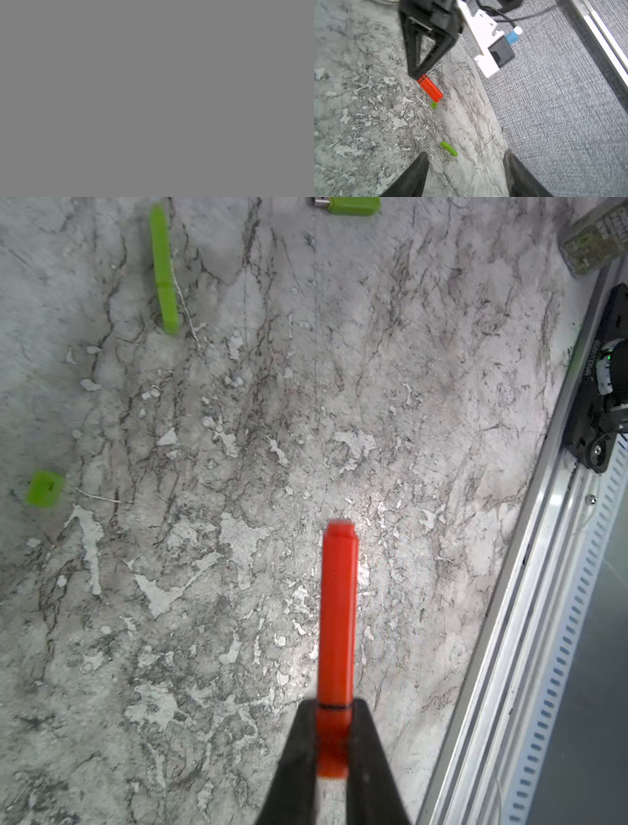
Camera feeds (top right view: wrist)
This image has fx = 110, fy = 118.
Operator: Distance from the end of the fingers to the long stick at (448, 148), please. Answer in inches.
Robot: About 10.1 in from the long stick at (448, 148).
